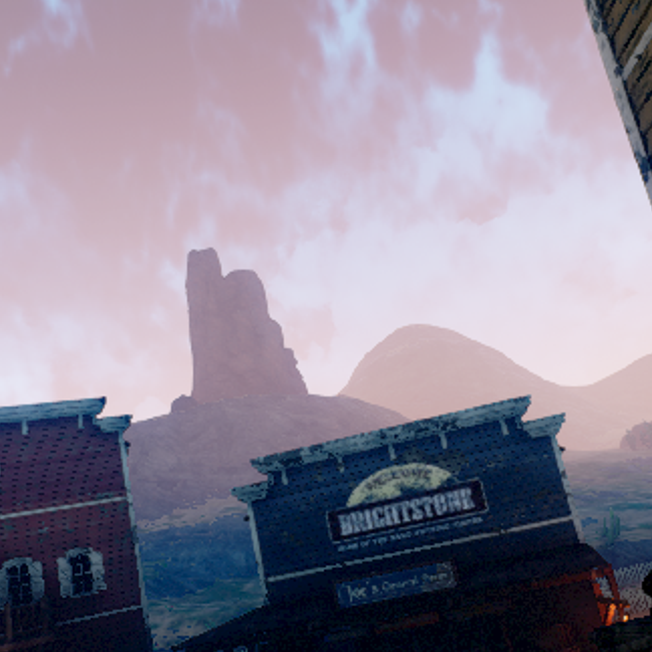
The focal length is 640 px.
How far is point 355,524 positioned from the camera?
65.0 ft

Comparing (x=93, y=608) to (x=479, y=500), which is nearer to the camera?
(x=479, y=500)

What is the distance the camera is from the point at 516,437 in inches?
778

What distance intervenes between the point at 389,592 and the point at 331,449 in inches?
199

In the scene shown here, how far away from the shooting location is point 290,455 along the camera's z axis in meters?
20.6

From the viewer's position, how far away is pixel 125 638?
71.0 feet

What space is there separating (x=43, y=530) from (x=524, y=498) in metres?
16.6

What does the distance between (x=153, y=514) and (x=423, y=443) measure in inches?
2248

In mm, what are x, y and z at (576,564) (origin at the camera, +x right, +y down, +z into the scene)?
(6796, 6512, 16579)

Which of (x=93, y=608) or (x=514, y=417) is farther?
(x=93, y=608)

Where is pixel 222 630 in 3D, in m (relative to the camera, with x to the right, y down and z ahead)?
(-3.08, 9.11, 18.04)

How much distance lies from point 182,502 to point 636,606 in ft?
183

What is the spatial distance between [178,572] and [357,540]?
135 feet

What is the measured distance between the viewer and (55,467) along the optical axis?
76.3 feet

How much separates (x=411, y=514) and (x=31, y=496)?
13638mm

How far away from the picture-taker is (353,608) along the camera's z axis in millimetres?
17142

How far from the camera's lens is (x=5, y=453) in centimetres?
2294

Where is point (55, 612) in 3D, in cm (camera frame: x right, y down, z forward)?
(-942, 1005, 2130)

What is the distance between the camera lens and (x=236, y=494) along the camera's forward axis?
20.5 metres

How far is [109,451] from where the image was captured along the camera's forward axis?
2410 cm
